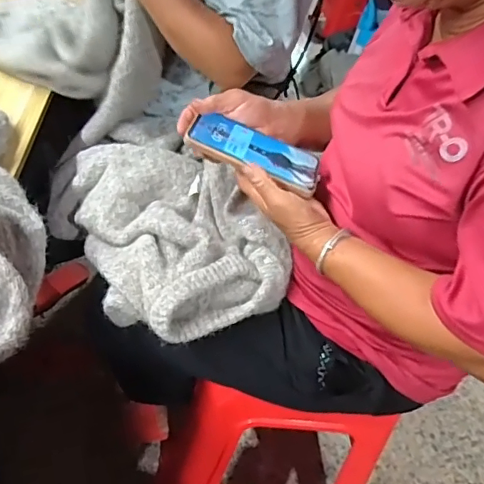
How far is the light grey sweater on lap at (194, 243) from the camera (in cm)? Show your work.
Opposite edges: (84, 247), (290, 247)
Physical size ≈ 29.3 cm
Size in the image = 290 - 84 = 206 px
Focal length ≈ 510 px
Distance = focal length * physical size / size in the image = 510 * 29.3 / 206 = 72.5 cm
